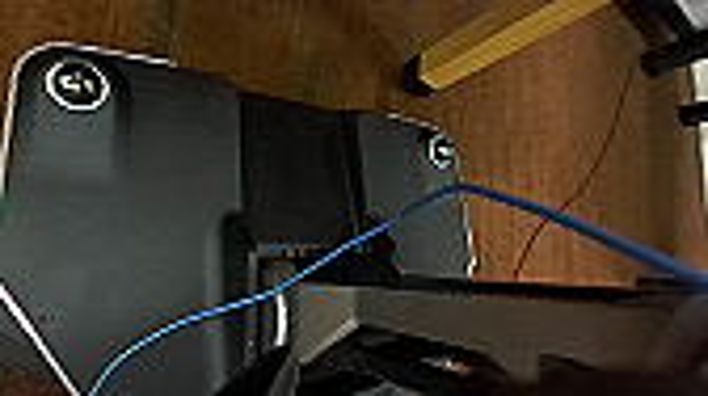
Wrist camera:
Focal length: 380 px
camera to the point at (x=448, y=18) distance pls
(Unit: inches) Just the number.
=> 48.0
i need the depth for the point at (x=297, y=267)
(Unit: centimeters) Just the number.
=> 40.2
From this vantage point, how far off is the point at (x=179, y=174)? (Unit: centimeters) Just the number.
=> 44.0
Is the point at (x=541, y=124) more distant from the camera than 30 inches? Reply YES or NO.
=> YES
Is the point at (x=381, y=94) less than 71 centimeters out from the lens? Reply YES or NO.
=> NO
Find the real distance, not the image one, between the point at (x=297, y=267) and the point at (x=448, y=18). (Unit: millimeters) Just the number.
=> 1102
